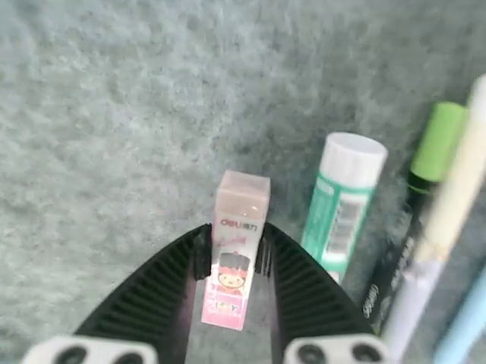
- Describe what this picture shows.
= A black gripper is positioned around a pale pink eraser on a mottled grey surface, with a glue stick, a green-capped marker and other pen-like items to the right.
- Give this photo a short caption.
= Gripper reaching for stationery
- Need depth of the white-capped glue stick at (x=346, y=198) from the camera. Give it in mm.
= 117
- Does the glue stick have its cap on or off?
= Cap on
